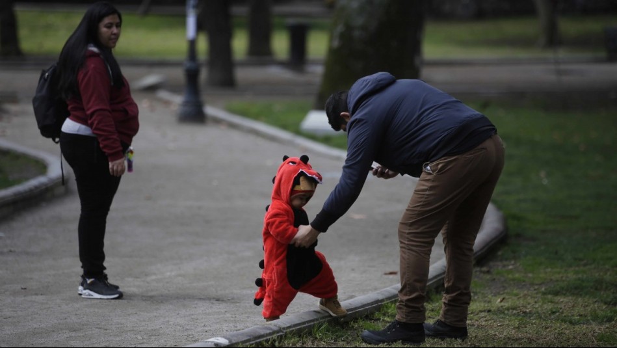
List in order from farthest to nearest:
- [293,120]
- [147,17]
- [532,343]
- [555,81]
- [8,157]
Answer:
[147,17] > [555,81] > [293,120] > [8,157] > [532,343]

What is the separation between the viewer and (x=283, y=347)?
905 centimetres

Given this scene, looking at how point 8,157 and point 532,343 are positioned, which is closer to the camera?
point 532,343

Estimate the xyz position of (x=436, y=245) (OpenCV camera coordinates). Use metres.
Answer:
(1.19, 0.66, 15.48)

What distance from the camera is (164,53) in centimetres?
5722

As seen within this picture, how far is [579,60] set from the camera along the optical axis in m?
57.2

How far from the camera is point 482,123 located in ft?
29.7

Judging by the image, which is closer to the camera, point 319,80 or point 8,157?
point 8,157

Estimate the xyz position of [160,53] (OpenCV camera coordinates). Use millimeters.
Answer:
(-5098, -4159, 57469)

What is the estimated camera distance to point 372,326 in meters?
10.4

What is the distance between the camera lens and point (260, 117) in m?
30.5

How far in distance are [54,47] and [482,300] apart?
155 feet

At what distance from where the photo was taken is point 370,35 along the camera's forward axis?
27453 mm

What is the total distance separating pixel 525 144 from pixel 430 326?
1634cm

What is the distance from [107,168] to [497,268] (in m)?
4.03

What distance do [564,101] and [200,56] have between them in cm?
2270

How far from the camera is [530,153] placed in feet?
80.2

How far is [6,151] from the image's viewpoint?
72.9ft

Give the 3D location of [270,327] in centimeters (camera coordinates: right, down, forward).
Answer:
(-21, 84, 920)

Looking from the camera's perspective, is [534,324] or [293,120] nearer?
[534,324]

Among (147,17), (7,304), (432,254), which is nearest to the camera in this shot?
(7,304)

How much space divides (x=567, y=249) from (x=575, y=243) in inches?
15.7

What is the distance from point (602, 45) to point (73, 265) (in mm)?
59771
